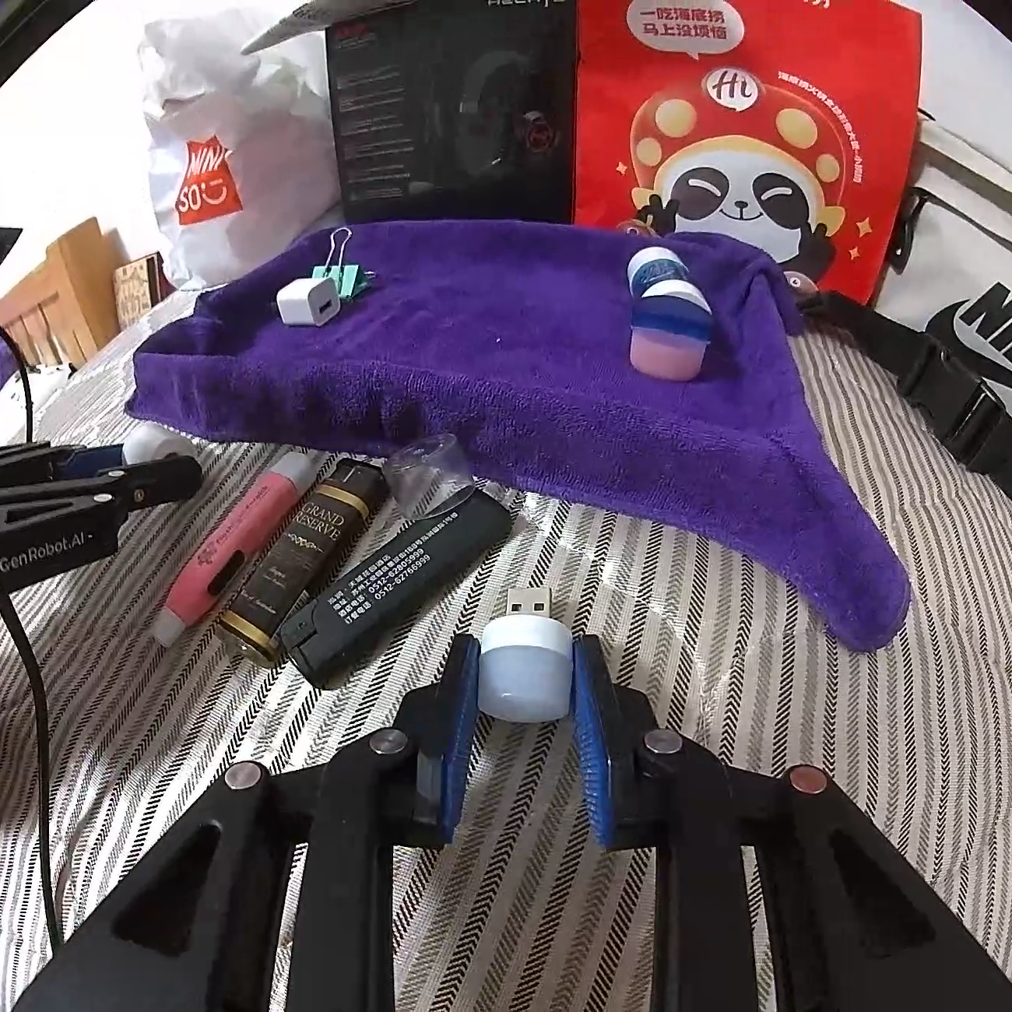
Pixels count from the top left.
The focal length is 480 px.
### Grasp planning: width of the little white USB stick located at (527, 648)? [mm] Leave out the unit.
21

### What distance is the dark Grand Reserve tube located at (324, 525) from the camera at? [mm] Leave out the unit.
148

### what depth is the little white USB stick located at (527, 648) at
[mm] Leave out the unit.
106

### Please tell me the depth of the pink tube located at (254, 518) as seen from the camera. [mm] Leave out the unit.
149

